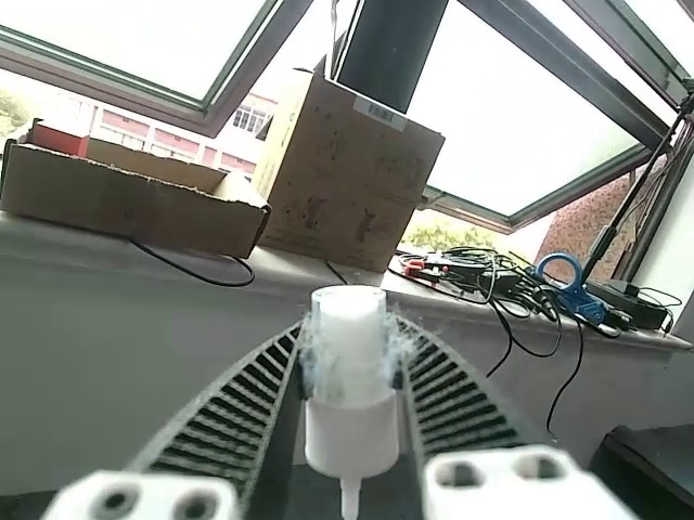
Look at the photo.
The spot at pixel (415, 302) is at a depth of 0.59 m.
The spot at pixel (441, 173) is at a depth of 1.20 m.
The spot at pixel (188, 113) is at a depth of 0.89 m.
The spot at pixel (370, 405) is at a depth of 0.12 m.
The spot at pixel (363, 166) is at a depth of 0.54 m.
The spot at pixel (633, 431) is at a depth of 1.16 m.
